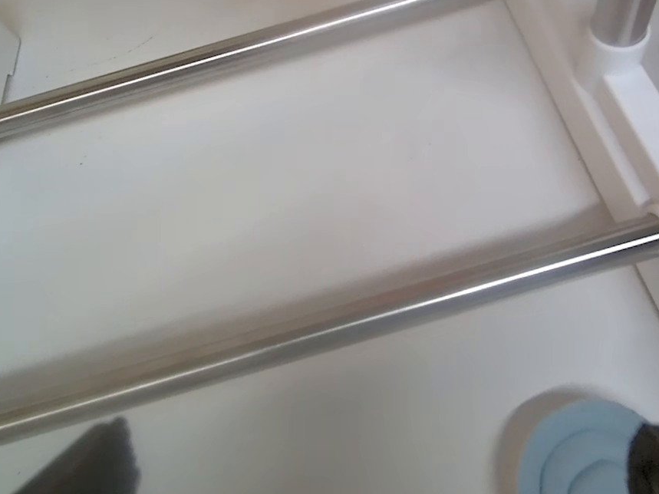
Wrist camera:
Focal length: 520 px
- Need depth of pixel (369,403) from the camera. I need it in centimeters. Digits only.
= 22.8
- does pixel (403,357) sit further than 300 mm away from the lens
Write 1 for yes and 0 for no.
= 0
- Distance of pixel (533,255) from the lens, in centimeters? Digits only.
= 21.2
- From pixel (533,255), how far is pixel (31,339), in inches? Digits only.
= 9.6
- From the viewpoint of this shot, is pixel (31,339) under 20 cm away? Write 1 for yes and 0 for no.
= 0
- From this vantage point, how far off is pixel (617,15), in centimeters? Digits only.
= 18.7
